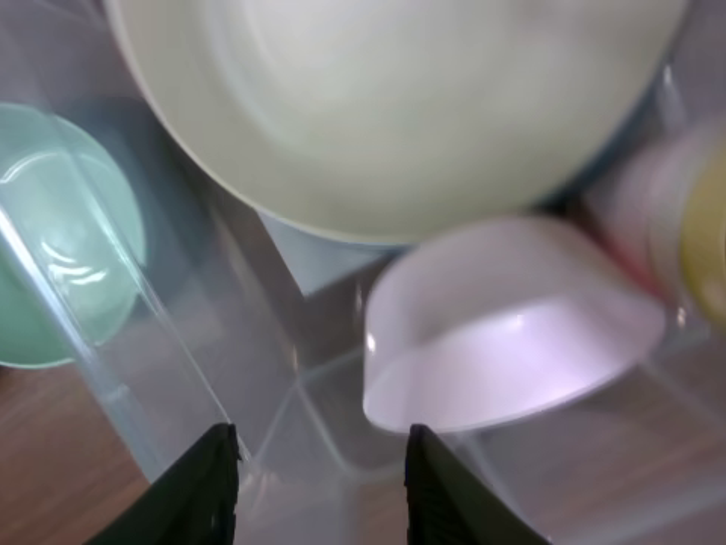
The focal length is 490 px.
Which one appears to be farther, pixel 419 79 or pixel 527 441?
pixel 527 441

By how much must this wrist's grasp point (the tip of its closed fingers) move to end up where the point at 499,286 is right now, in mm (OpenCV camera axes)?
(55, -29, 76)

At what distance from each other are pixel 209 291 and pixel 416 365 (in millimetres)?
131

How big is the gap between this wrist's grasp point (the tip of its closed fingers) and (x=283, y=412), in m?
0.192

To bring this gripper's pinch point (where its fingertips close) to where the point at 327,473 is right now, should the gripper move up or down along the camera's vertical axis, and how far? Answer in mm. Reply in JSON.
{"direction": "down", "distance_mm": 83}

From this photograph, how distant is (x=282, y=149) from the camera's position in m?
0.217

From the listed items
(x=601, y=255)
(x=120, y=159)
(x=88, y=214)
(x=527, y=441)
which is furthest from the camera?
(x=527, y=441)

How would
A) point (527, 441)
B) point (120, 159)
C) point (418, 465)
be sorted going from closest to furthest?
point (418, 465) < point (120, 159) < point (527, 441)

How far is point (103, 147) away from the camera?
0.691 ft

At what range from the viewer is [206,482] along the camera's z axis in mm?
71

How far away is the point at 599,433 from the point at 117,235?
289mm

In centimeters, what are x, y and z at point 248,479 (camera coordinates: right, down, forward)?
(-6.8, 12.2, 28.5)

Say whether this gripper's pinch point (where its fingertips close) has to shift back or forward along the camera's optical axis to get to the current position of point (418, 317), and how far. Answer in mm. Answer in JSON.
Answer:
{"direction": "forward", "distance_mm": 90}

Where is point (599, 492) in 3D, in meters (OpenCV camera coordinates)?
(0.137, 0.128, 0.295)

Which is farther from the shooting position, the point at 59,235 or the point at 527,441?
the point at 527,441

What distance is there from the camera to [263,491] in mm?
287

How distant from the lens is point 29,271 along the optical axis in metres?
0.256

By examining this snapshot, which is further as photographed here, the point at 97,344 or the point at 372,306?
the point at 97,344

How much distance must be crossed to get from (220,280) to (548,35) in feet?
0.635

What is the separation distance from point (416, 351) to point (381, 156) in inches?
3.75

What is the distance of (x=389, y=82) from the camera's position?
0.744 feet

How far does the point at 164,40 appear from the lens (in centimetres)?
17.5

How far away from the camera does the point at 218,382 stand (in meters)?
0.273

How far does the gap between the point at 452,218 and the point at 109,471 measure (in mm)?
247

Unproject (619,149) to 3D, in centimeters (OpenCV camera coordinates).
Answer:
(10.6, -5.1, 21.2)

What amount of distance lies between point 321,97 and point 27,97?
6.10 inches

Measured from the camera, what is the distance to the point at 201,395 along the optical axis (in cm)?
27.4
